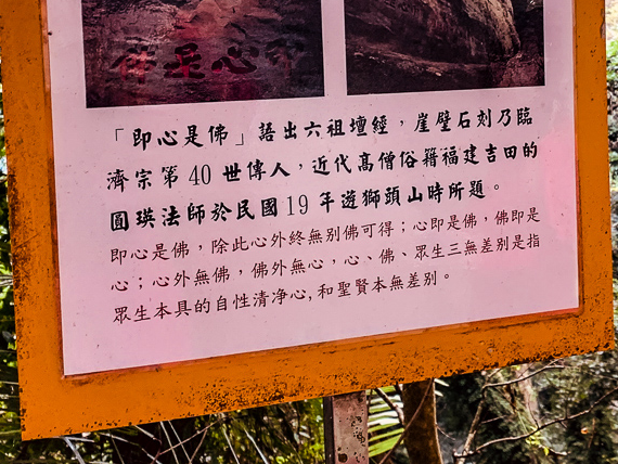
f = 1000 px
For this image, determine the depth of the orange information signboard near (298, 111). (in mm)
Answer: 1164 millimeters.
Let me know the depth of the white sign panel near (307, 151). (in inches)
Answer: I'd estimate 46.0 inches.
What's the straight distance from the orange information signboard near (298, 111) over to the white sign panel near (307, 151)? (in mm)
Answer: Roughly 49 millimeters in a straight line.
